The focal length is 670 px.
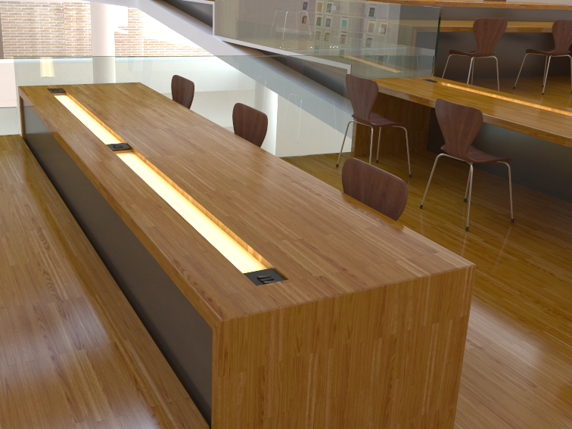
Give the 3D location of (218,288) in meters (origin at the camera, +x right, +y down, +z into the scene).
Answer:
(-0.16, 0.18, 1.64)

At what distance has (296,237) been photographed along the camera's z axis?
1.98 m

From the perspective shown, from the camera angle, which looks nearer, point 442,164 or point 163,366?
point 163,366

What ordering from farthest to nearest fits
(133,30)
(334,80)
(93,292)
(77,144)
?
(133,30) → (334,80) → (77,144) → (93,292)

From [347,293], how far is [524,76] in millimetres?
6490

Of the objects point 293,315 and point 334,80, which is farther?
point 334,80

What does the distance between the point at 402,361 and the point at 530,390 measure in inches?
30.7

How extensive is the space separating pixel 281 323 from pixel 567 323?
1727mm

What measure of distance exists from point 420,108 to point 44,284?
379 cm

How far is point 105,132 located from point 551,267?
90.5 inches

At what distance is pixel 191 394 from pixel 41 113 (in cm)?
215

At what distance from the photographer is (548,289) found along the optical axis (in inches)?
123

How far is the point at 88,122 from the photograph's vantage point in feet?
11.0

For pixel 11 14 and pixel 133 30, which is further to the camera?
pixel 133 30

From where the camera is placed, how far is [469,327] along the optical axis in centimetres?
275

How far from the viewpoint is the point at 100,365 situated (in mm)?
1868

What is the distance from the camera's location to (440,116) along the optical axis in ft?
12.7

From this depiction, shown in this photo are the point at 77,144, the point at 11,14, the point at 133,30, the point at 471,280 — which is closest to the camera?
the point at 471,280

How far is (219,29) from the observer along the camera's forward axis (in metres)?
8.40

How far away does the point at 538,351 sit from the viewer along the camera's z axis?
8.52ft

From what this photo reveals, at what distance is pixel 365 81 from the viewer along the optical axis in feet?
14.7

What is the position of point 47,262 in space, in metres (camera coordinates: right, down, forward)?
(-0.87, 0.18, 2.48)

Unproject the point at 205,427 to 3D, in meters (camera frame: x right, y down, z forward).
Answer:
(-0.19, 0.51, 1.64)
